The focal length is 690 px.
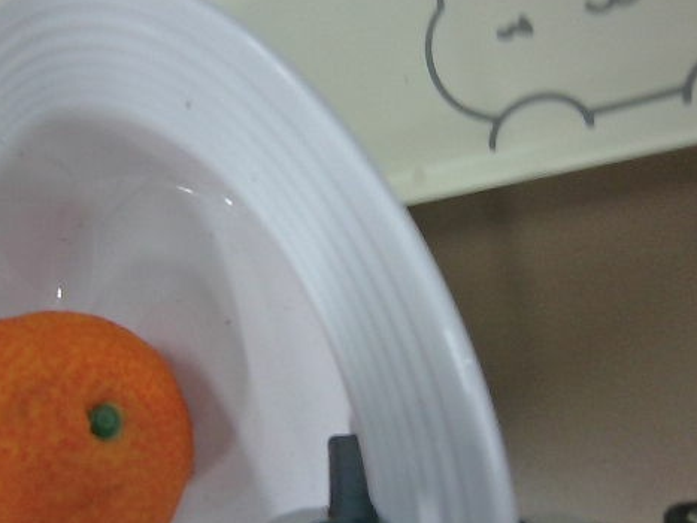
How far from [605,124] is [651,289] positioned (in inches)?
2.00

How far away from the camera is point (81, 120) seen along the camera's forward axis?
156 mm

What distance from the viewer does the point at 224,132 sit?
12.7 centimetres

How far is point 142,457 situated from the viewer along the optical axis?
171mm

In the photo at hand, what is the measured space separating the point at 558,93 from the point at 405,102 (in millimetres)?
49

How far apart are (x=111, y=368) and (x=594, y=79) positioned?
157mm

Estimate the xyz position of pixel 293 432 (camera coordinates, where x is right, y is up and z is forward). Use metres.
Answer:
(-0.014, -0.042, 0.171)

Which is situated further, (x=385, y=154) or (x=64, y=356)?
(x=385, y=154)

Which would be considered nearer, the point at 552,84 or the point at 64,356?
the point at 64,356

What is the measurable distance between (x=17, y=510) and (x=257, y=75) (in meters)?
0.109

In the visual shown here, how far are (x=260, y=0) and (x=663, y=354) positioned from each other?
0.587 feet

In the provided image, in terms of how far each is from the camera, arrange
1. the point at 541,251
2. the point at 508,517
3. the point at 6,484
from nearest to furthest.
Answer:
the point at 508,517, the point at 6,484, the point at 541,251

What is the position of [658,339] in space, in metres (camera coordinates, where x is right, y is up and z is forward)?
(0.093, -0.023, 0.211)

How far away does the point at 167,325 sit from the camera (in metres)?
0.190

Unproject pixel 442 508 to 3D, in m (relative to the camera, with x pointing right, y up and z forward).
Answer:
(0.016, -0.042, 0.119)

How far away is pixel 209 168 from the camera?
0.439ft

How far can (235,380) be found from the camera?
0.588 ft

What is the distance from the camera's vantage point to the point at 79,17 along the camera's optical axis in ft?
0.464

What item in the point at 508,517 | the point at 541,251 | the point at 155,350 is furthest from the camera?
the point at 541,251

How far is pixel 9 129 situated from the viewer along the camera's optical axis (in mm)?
171

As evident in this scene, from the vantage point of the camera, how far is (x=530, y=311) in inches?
8.89

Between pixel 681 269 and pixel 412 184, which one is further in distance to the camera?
pixel 412 184

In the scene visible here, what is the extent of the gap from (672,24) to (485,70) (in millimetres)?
53
